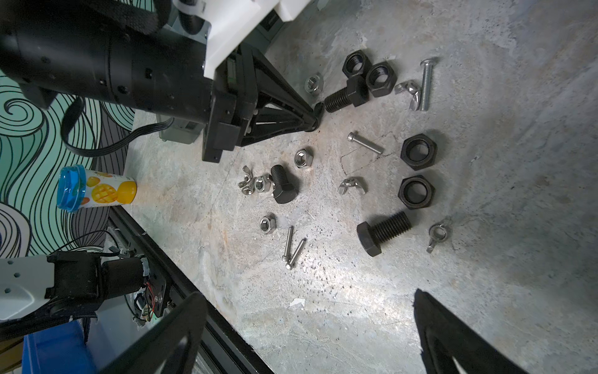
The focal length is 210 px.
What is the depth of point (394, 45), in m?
0.193
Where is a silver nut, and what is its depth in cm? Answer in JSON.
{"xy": [304, 159], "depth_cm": 23.7}
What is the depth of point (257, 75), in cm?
17.2
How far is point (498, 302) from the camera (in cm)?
13.9
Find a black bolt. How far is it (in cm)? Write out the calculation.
Position in the image: (285, 192)
Edge pixels: (271, 169), (289, 201)
Span in pixels = √((289 − 271)² + (201 − 169)²) = 37 px
Physical span ≈ 4.2 cm
Distance = focal length × physical span ÷ span in pixels = 210 × 4.2 ÷ 37 = 23.8 cm
